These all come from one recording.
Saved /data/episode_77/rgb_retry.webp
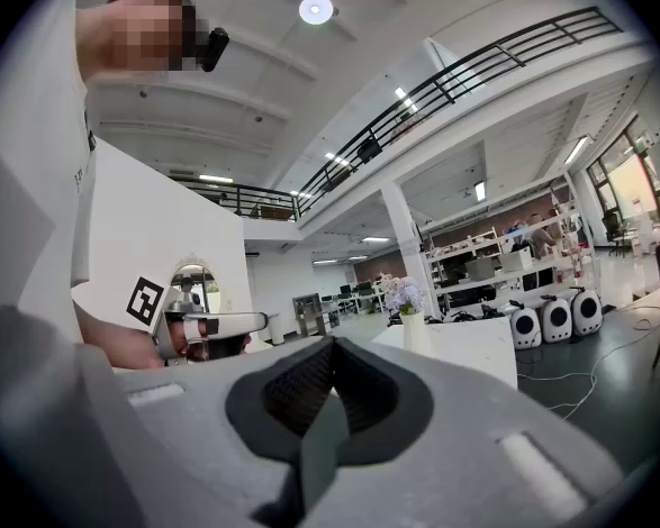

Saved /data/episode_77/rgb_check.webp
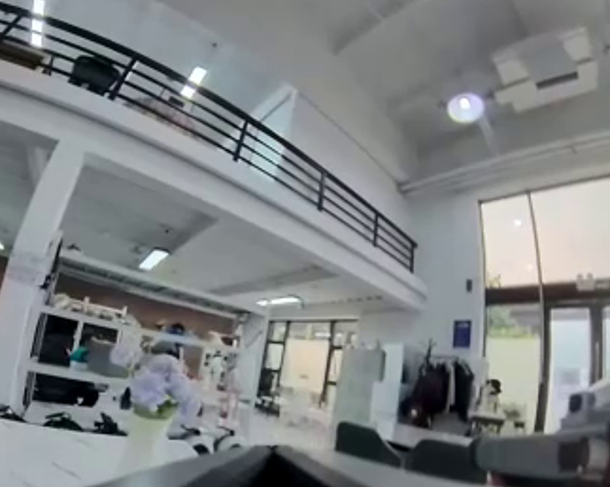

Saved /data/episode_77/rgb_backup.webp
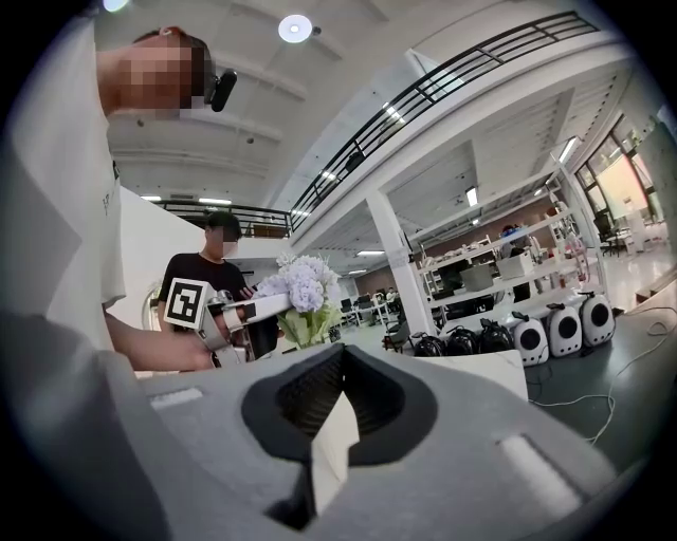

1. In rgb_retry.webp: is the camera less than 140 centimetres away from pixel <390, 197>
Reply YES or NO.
NO
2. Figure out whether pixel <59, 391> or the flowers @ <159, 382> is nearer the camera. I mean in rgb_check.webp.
the flowers @ <159, 382>
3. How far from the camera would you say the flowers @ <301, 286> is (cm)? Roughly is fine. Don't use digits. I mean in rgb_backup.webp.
twenty centimetres
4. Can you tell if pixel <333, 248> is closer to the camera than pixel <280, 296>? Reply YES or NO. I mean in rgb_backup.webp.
NO
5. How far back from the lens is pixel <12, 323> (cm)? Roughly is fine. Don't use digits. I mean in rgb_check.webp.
one hundred twenty centimetres
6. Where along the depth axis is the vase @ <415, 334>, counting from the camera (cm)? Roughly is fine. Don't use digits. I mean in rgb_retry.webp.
forty-seven centimetres
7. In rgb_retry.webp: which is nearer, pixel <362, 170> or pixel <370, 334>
pixel <362, 170>
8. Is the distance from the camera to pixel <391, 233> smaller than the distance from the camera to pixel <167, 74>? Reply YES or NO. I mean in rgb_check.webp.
NO
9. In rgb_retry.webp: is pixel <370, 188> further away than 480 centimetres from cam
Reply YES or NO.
NO
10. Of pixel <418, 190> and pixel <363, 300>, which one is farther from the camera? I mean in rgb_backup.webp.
pixel <363, 300>
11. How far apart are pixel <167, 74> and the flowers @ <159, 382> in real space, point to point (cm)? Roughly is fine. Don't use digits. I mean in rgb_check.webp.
three hundred twenty-two centimetres
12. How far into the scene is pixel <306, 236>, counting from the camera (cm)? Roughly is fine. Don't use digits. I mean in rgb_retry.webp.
three hundred eighty-one centimetres
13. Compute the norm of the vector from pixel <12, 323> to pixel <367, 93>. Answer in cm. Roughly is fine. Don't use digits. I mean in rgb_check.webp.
six hundred twenty-one centimetres
